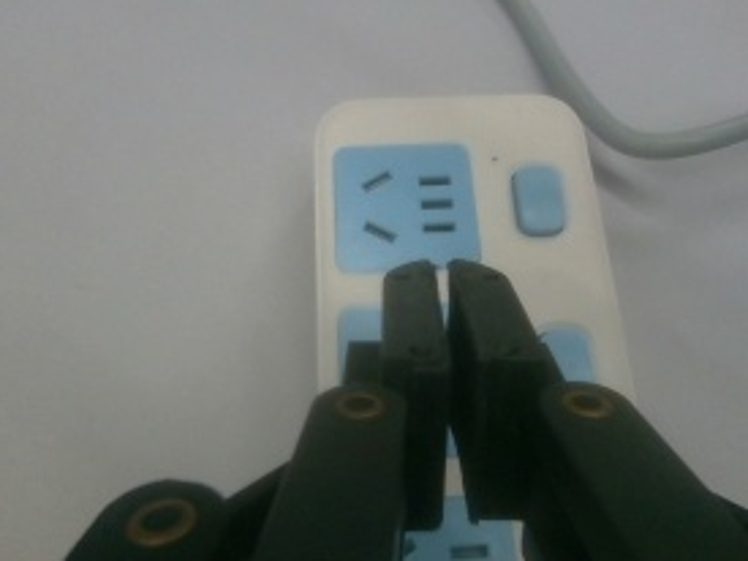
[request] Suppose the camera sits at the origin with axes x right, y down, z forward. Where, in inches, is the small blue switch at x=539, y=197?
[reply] (1.5, -0.7, 5.8)
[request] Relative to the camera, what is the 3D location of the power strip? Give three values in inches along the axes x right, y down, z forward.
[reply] (0.7, -0.9, 5.9)
